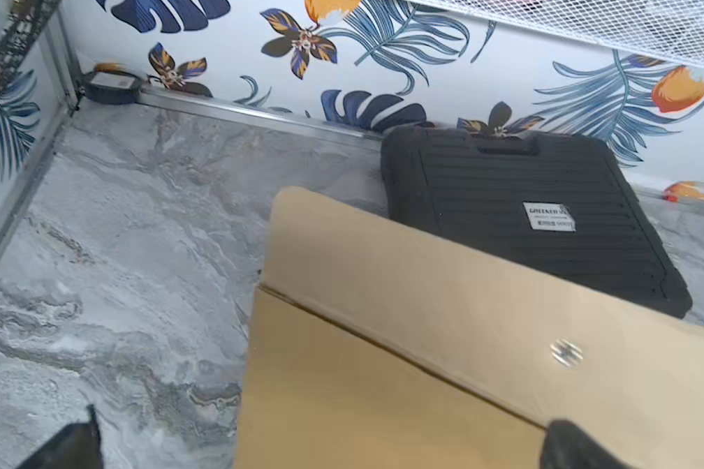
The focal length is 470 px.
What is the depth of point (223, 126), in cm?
70.7
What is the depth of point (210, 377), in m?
0.508
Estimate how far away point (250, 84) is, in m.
0.719
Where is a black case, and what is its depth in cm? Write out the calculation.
Pixel: (459, 180)
Endpoints: (383, 142), (658, 235)
Apparent size = √((658 − 383)² + (235 − 142)²) = 290 px
True size ≈ 39.0 cm
Depth = focal length × true size ÷ apparent size = 470 × 39.0 ÷ 290 = 63.2 cm
